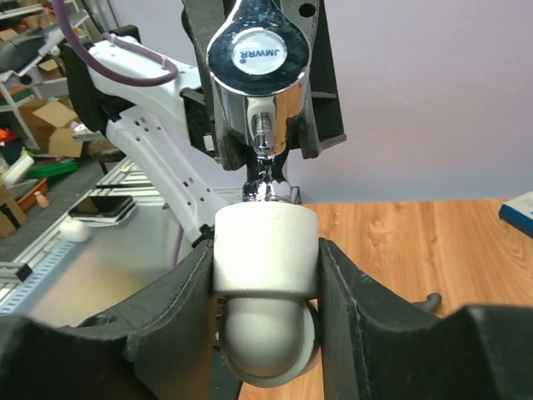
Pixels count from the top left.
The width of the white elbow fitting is 2.9 centimetres.
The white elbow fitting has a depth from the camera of 11.7 centimetres.
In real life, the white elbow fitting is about 6.0 centimetres long.
